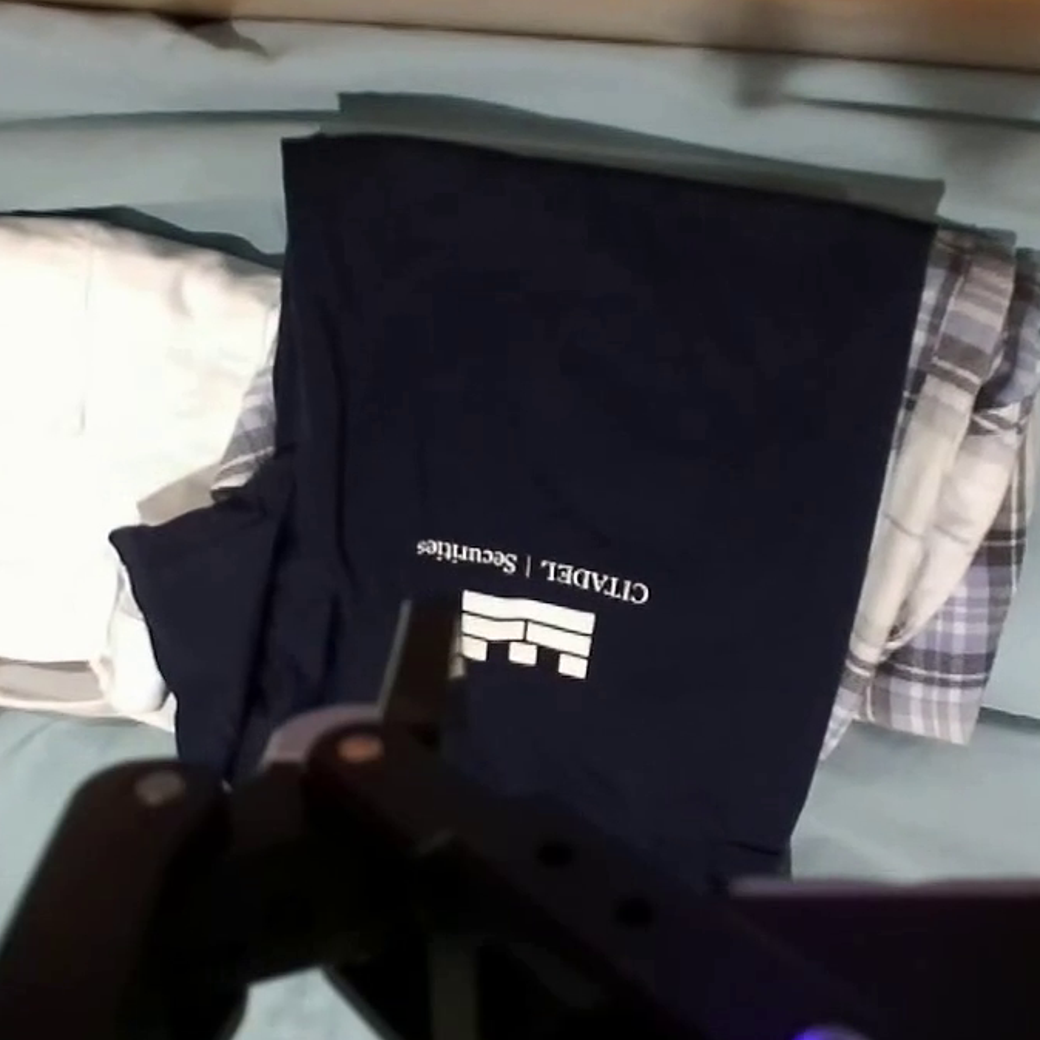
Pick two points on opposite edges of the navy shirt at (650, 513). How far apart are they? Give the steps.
Real size ≈ 20.4 cm
Edges: (279, 427), (864, 563)
Apparent size = sqrt((864 - 279)^2 + (563 - 427)^2) = 601 px
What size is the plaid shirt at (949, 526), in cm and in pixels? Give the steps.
Real size ≈ 18.1 cm
Edges: (906, 730), (1011, 244)
Apparent size = sqrt((1011 - 906)^2 + (730 - 244)^2) = 497 px
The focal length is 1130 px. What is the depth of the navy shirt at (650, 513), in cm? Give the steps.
Distance = focal length * real size / apparent size = 1130 * 20.4 / 601 = 38.4 cm
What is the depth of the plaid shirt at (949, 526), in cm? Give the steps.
Distance = focal length * real size / apparent size = 1130 * 18.1 / 497 = 41.2 cm
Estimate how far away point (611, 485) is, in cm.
38.6
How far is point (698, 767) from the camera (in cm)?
42.1
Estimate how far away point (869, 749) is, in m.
0.45
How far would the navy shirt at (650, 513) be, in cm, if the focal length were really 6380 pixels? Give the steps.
Distance = focal length * real size / apparent size = 6380 * 20.4 / 601 = 216.6 cm
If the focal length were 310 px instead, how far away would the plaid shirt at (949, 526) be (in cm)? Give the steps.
Distance = focal length * real size / apparent size = 310 * 18.1 / 497 = 11.3 cm
